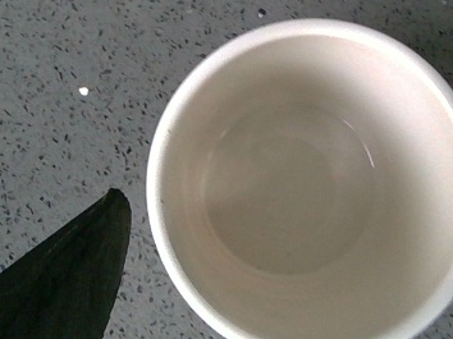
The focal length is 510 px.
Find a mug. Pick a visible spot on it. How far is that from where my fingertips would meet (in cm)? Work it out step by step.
Where the fingertips would meet: pixel (331, 210), depth ≈ 10.2 cm
Mug: pixel (323, 212), depth ≈ 21.9 cm
Ahead = object depth − fingertip depth = 21.9 − 10.2 = 11.7 cm
Right of the fingertips ≈ 0.7 cm
Down from the fingertips ≈ 2.6 cm
Straight-line distance = √(ahead² + right² + down²) = √(11.7² + 0.7² + 2.6²) = 12.0 cm
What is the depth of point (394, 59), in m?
0.145
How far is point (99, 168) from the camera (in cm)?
21.6
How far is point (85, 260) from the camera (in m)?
0.081
